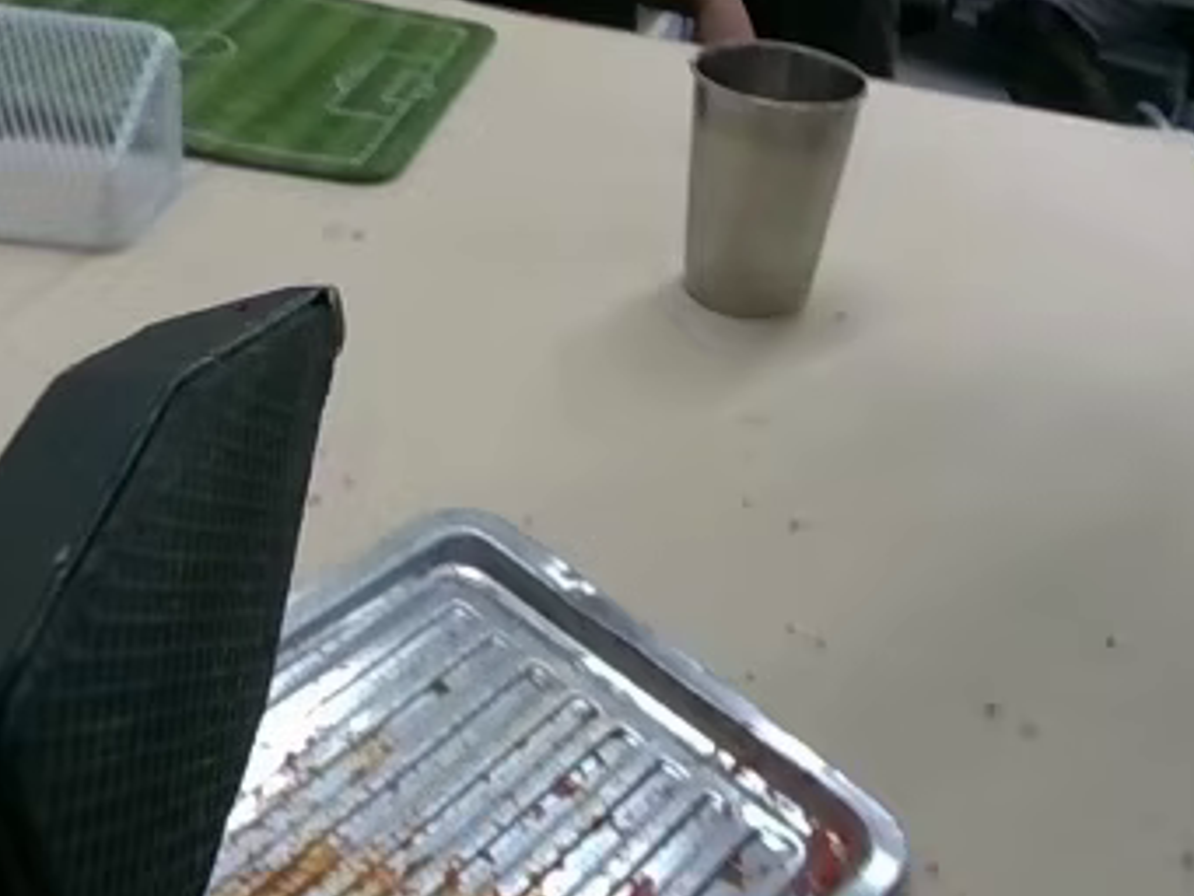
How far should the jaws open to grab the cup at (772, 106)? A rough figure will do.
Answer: Just about 5 cm.
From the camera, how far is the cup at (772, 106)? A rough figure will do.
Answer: It's about 46 cm away.
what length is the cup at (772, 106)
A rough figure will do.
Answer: Roughly 10 cm.
